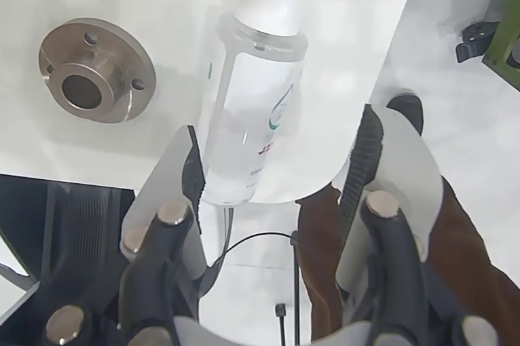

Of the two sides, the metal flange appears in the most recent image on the left.
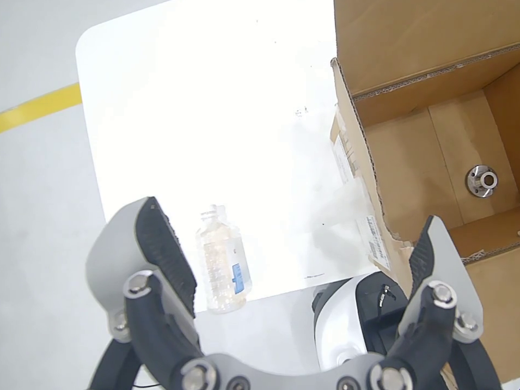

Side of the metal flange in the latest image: right.
